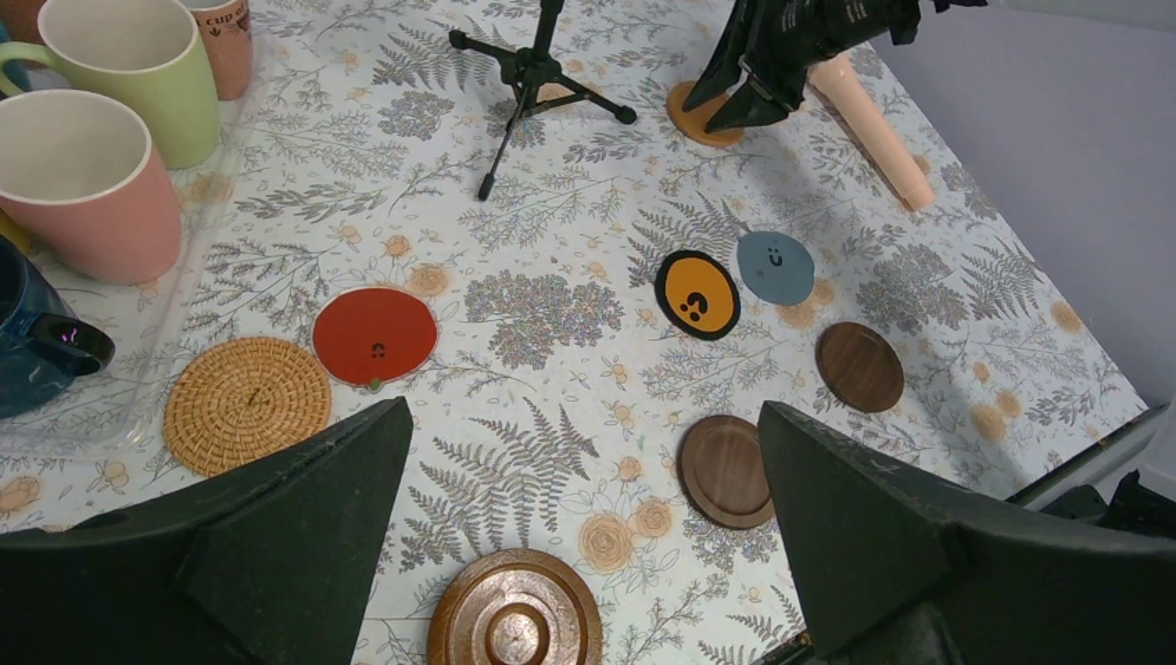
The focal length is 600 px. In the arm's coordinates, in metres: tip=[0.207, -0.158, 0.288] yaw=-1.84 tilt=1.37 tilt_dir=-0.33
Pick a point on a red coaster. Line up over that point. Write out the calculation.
Red coaster: at (373, 335)
Where the gripper would land: (466, 561)
Error right in the picture ≈ -0.082 m
Error up in the picture ≈ 0.153 m
Picture right, in the arm's axes = (cos(yaw), sin(yaw)) = (cos(-1.84), sin(-1.84)) = (-0.266, -0.964)
Picture up, in the arm's axes = (-sin(yaw), cos(yaw)) = (0.964, -0.266)
Move = error right * picture right + error up * picture up = -0.082 * (-0.266, -0.964) + 0.153 * (0.964, -0.266) = (0.169, 0.038) m
Target = tip + move = (0.207, -0.158) + (0.169, 0.038) = (0.376, -0.120) m
Length of the move = sqrt(0.169^2 + 0.038^2) = 0.173 m
Lined up to begin with (within 0.02 m)? 0.173 >= 0.02, so no
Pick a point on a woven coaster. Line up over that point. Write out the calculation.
Woven coaster: at (251, 394)
Where the gripper would land: (466, 561)
Error right in the picture ≈ -0.150 m
Error up in the picture ≈ 0.098 m
Picture right, in the arm's axes = (cos(yaw), sin(yaw)) = (cos(-1.84), sin(-1.84)) = (-0.266, -0.964)
Picture up, in the arm's axes = (-sin(yaw), cos(yaw)) = (0.964, -0.266)
Move = error right * picture right + error up * picture up = -0.150 * (-0.266, -0.964) + 0.098 * (0.964, -0.266) = (0.134, 0.119) m
Target = tip + move = (0.207, -0.158) + (0.134, 0.119) = (0.341, -0.039) m
Length of the move = sqrt(0.134^2 + 0.119^2) = 0.179 m
Lined up to begin with (within 0.02 m)? 0.179 >= 0.02, so no
